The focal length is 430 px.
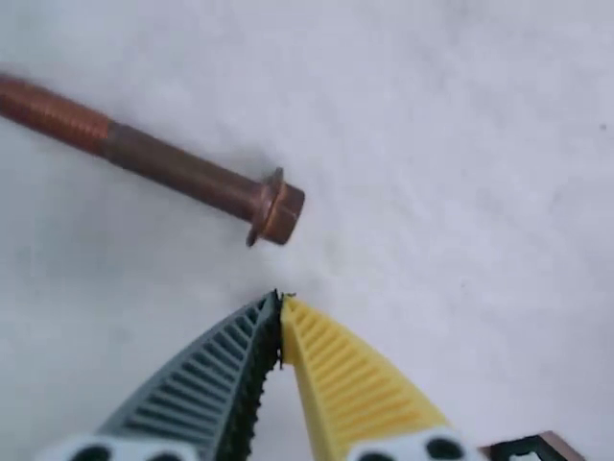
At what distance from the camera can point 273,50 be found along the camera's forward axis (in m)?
0.104

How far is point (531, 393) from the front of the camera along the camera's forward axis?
6.85 inches

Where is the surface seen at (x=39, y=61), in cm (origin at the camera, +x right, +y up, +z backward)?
(-6.3, 4.1, -10.3)

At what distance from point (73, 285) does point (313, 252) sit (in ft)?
0.248

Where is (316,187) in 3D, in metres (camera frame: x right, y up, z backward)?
(0.003, 0.013, -0.123)

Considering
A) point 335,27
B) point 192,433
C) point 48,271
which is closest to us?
point 192,433

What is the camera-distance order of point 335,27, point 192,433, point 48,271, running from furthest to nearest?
point 48,271, point 335,27, point 192,433

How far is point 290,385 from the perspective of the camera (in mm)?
160

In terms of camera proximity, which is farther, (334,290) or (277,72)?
(334,290)

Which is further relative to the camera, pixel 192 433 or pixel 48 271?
pixel 48 271

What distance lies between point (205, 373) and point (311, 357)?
2.6 cm

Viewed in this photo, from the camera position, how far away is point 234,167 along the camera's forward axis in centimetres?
11.8

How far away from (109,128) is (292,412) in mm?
120

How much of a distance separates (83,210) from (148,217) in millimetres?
18

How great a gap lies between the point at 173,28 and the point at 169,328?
0.301 feet

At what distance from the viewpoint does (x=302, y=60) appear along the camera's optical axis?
10.5cm

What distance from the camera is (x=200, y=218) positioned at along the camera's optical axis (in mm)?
125

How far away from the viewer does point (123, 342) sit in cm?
14.6

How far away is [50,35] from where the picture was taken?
100 millimetres

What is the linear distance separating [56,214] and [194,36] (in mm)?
64

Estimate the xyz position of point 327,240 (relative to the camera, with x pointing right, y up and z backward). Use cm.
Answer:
(0.7, -0.2, -13.2)

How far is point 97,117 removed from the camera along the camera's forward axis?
10.8 centimetres
